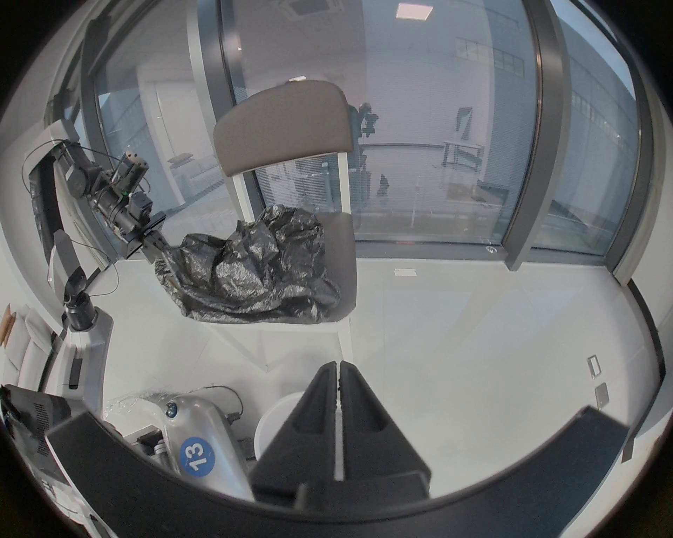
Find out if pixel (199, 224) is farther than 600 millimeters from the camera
yep
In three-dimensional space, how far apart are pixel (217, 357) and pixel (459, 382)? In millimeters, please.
960 millimeters
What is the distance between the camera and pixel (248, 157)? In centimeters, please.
Pixel (248, 157) sits about 43 centimeters away.
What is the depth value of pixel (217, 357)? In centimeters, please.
About 66 centimeters from the camera.
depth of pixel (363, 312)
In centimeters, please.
77 centimeters.
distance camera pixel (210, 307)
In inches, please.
11 inches from the camera.
